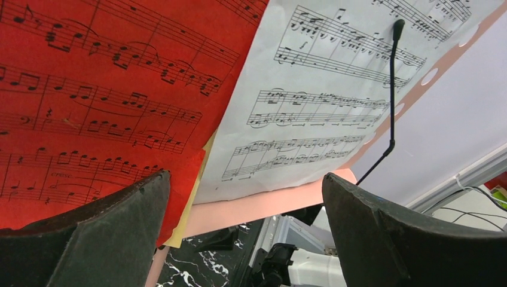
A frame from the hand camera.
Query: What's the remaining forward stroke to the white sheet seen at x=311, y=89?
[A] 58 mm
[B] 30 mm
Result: A
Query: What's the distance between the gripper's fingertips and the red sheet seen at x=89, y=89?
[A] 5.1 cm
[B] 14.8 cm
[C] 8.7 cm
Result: C
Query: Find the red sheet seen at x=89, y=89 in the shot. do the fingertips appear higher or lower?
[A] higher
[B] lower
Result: B
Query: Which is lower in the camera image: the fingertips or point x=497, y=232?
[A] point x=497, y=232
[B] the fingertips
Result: A
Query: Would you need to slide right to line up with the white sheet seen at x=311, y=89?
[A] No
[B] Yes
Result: B
